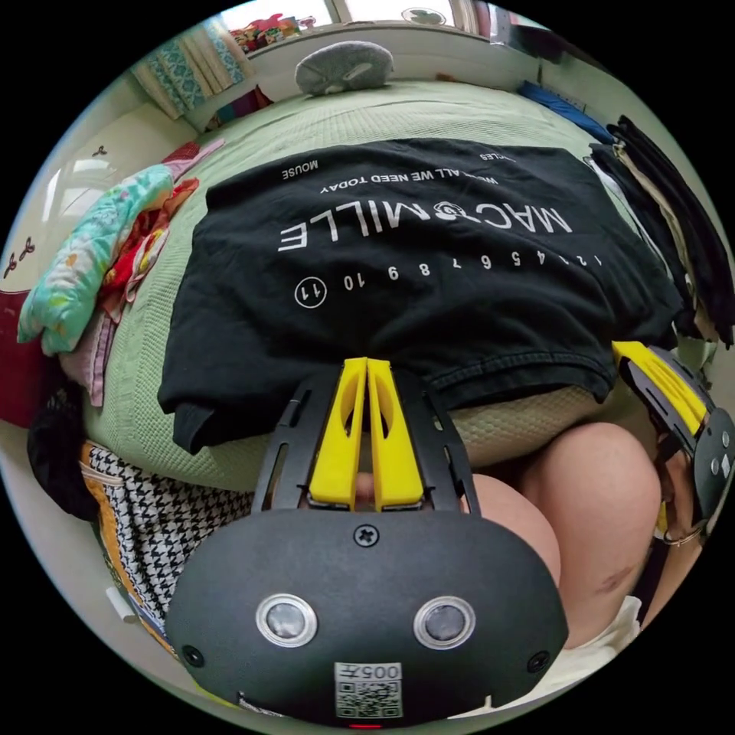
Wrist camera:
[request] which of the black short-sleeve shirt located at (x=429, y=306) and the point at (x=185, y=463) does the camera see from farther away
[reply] Between the black short-sleeve shirt located at (x=429, y=306) and the point at (x=185, y=463), the object deeper in the scene is the point at (x=185, y=463).
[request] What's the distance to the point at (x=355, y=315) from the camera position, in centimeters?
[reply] The depth of the point at (x=355, y=315) is 15.8 centimeters.
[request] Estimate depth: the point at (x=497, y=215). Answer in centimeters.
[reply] The point at (x=497, y=215) appears at a camera distance of 15.6 centimeters.
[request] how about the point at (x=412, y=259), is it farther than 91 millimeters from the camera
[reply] Yes
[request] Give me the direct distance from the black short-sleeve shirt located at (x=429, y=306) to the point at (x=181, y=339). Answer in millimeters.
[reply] The 3D distance between the black short-sleeve shirt located at (x=429, y=306) and the point at (x=181, y=339) comes to 214 millimeters.
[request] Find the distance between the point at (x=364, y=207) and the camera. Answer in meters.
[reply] The camera is separated from the point at (x=364, y=207) by 0.162 meters.
